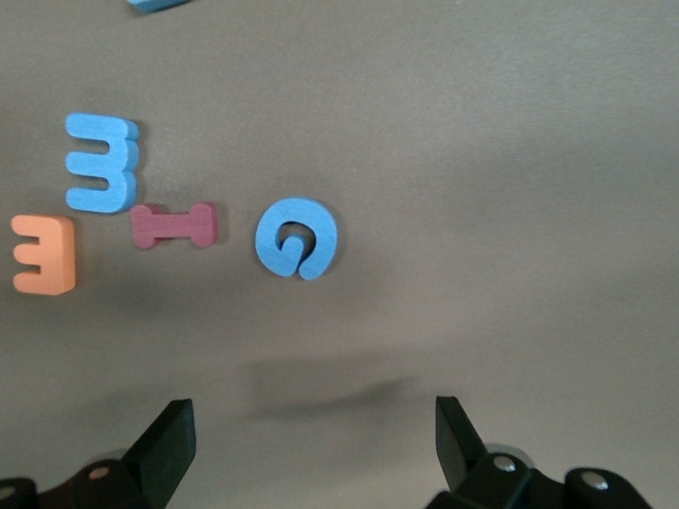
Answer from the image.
the point at 427,225 z distance from camera (centimetres): 16.5
the point at 487,296 z-depth (centimetres): 16.9
depth reading for the point at 366,439 (centimetres): 18.1
the point at 201,59 camera depth (centimetres): 15.6
